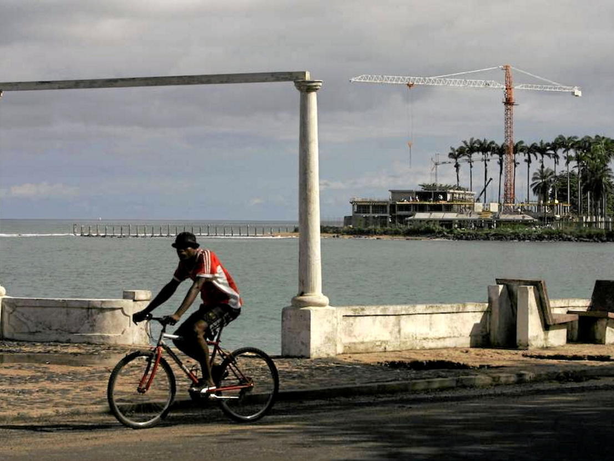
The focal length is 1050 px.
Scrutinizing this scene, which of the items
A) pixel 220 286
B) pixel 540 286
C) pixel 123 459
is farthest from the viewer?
pixel 540 286

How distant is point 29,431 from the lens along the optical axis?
32.2ft

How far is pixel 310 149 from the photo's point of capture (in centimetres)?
1556

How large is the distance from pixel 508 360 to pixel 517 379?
2076 millimetres

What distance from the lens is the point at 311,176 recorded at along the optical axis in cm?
1552

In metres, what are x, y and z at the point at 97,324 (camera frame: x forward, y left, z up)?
(16.40, 3.29, -1.48)

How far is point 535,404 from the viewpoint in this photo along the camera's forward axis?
1137 centimetres

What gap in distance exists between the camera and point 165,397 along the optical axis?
1040 centimetres

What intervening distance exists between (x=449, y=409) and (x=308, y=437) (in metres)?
2.33

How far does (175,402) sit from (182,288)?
213ft

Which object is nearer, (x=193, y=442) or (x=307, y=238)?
(x=193, y=442)

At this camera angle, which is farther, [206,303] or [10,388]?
[10,388]

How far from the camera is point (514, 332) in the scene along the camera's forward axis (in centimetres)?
1774

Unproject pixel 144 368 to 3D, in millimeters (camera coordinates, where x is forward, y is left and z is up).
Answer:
(10263, 1591, -1357)

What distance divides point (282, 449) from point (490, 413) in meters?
2.87

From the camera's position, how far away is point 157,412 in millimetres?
10233

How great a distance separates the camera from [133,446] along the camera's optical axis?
886 centimetres

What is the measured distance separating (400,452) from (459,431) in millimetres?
1166

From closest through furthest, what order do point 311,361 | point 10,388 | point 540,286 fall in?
point 10,388 → point 311,361 → point 540,286

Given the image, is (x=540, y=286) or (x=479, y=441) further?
(x=540, y=286)

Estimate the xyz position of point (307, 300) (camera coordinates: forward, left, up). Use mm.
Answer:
(15352, -12, -1024)

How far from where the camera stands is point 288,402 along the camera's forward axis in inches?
464

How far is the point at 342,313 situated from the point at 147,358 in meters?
6.13
